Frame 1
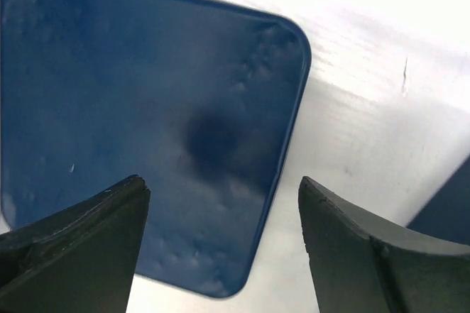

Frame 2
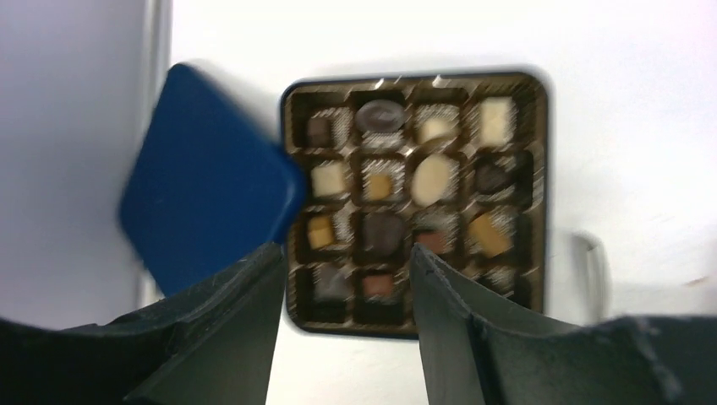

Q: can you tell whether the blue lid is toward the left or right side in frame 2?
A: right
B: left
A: B
